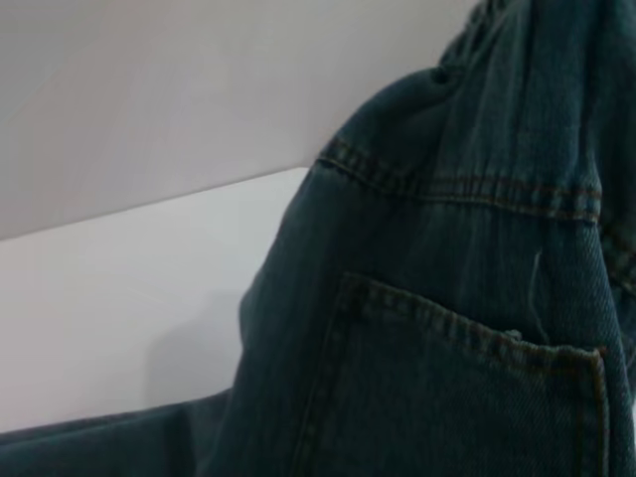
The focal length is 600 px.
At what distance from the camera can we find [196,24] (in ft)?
1.284

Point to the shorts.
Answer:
(467, 397)

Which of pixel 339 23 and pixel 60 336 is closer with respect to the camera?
pixel 60 336

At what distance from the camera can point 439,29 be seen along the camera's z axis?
66.3 cm

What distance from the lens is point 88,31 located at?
333mm

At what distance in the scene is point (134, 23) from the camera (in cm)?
35.5

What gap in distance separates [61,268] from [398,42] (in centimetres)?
41.5

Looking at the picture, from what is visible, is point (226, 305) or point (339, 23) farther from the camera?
point (339, 23)

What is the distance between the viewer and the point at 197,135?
0.456 m

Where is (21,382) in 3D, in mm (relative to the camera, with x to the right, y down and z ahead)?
(-122, 60, 258)

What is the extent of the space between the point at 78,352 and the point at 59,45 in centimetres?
16.3

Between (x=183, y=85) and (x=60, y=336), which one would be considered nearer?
(x=60, y=336)

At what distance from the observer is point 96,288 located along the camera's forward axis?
0.335 m

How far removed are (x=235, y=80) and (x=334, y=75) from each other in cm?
13.3

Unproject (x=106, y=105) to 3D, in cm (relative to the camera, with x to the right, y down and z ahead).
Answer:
(-12.5, -8.2, 37.2)

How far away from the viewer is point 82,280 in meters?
0.338

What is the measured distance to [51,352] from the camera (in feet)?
0.914

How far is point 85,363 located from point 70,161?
0.485 ft
